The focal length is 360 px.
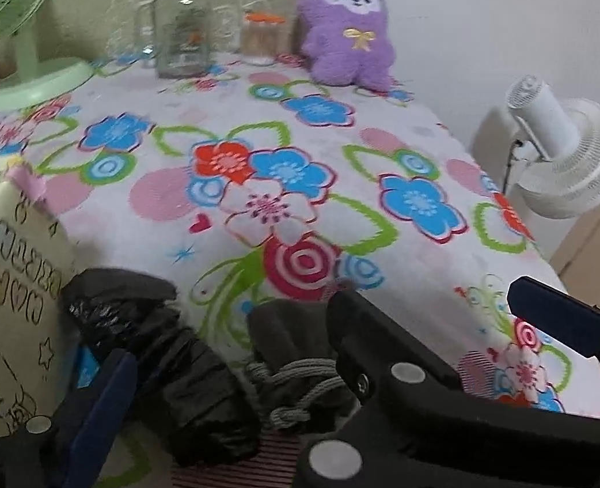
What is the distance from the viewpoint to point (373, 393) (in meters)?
0.070

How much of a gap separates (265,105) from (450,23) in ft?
1.496

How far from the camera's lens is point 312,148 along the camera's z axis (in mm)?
316

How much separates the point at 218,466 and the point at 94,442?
8.2cm

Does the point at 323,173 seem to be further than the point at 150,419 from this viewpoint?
Yes

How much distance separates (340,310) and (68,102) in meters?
0.428

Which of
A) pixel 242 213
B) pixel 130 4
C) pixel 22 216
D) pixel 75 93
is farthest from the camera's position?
pixel 130 4

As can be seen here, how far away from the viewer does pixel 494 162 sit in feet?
2.607

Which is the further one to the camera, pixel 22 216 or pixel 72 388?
pixel 72 388

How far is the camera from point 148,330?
0.442 feet

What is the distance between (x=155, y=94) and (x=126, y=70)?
130 millimetres

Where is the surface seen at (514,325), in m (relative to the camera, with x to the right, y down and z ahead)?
(0.152, 0.053, 0.210)

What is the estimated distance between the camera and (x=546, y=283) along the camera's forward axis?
247mm

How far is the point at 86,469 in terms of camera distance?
5.6 centimetres

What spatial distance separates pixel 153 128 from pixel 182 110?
5.0cm

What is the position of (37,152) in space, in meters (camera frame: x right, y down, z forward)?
(-0.249, -0.094, 0.265)

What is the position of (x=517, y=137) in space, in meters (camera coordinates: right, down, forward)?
(0.446, -0.213, 0.593)

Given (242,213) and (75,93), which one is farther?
(75,93)

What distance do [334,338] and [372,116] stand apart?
1.153 ft

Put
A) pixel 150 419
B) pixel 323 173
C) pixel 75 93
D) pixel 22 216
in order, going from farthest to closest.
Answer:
pixel 75 93, pixel 323 173, pixel 150 419, pixel 22 216

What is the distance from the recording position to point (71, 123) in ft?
1.014

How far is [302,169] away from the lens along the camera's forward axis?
11.41 inches

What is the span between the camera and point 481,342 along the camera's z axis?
19.6 centimetres
